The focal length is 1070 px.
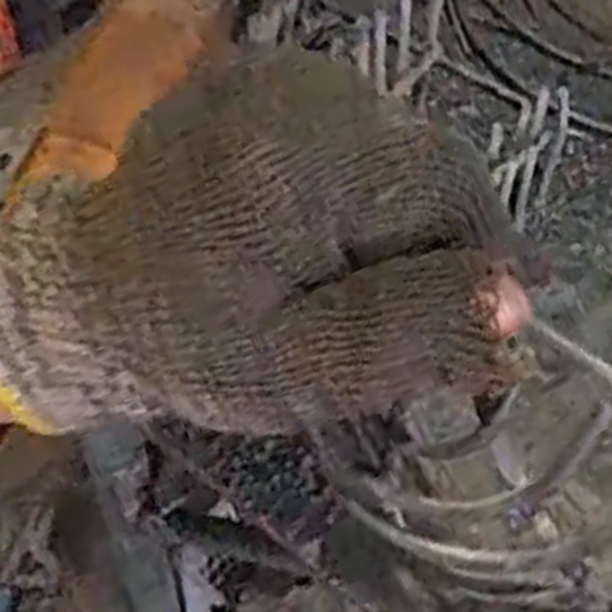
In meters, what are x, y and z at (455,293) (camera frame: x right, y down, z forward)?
(0.032, -0.003, 0.225)

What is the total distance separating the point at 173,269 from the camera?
247 millimetres

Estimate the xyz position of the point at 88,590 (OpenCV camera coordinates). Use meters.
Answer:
(-0.269, 0.357, 1.372)

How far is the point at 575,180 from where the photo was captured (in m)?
0.64

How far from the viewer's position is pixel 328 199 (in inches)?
9.20

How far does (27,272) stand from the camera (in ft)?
0.91

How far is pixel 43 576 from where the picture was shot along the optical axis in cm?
137.9

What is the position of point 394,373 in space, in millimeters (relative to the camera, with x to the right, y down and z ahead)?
(20, 15, 234)

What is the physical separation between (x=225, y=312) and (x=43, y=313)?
5.9 centimetres

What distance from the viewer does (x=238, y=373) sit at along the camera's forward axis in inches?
9.74

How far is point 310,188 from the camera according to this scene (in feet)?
0.77

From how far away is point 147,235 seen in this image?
0.25 meters

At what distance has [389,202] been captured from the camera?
23.3cm
